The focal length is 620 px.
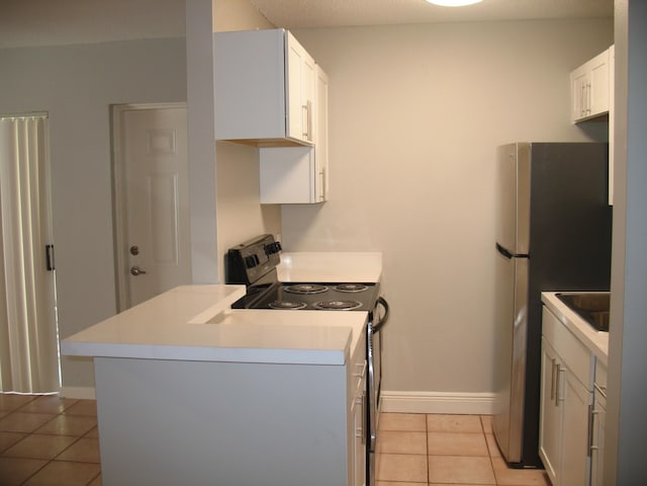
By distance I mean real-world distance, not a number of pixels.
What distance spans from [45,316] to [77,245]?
0.56 meters

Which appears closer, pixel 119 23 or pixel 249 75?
pixel 249 75

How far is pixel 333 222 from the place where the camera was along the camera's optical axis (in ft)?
13.0

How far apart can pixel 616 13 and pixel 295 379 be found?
4.46ft

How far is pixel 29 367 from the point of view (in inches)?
167

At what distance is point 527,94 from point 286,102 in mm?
1778

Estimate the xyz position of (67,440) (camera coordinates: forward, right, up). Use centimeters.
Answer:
(354, -146, -113)

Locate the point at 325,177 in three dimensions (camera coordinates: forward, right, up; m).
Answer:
(3.75, 0.01, 0.39)

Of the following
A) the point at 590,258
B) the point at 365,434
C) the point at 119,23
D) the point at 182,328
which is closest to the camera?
the point at 182,328

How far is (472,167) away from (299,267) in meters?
1.25

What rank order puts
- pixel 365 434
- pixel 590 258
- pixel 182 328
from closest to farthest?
pixel 182 328 → pixel 365 434 → pixel 590 258

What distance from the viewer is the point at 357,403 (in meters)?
2.11

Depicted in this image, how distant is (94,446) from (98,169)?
1.68 m

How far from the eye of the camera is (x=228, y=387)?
173cm

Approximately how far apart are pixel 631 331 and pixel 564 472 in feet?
3.97

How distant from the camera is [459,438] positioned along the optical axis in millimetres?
3578

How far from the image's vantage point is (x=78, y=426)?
3.73 metres

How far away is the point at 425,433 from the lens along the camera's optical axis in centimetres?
366

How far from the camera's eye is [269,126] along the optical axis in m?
2.65

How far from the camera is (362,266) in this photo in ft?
12.9

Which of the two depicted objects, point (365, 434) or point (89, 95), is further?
point (89, 95)

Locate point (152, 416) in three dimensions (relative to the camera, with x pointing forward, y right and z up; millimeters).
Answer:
(1777, -490, -495)

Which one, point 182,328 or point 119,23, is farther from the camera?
point 119,23
